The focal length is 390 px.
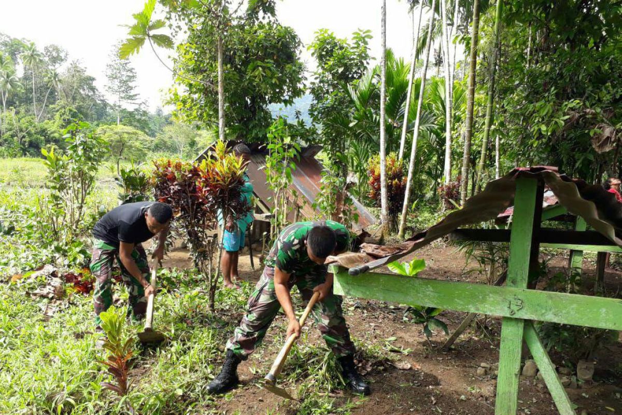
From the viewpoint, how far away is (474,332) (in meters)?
4.12

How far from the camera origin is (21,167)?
18.9 m

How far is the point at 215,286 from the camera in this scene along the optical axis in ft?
13.7

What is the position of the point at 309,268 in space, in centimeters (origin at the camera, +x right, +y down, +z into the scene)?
(-1, 48, 303)

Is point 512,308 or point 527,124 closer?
point 512,308

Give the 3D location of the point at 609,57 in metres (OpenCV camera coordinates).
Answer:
(4.02, -2.02, 5.22)

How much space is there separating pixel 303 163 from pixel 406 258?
2858 millimetres

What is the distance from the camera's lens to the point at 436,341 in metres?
3.92

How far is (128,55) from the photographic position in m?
6.86

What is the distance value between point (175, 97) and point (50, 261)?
4.56 m

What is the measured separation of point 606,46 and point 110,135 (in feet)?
69.7

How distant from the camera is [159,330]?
11.7ft

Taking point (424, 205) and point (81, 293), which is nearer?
point (81, 293)

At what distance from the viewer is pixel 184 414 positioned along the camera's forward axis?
270 centimetres

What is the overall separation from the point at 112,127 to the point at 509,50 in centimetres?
2130

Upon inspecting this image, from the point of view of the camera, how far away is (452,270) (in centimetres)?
668

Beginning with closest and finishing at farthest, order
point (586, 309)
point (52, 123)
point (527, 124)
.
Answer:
point (586, 309)
point (527, 124)
point (52, 123)

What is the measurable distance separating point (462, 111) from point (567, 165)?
3.30m

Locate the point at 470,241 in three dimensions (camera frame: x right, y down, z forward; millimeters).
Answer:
(1662, 358, 4023)

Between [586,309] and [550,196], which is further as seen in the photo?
[550,196]

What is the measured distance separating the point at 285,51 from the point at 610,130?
5.93m

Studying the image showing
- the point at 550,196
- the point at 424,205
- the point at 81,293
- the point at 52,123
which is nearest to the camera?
the point at 550,196

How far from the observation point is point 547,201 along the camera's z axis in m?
3.53
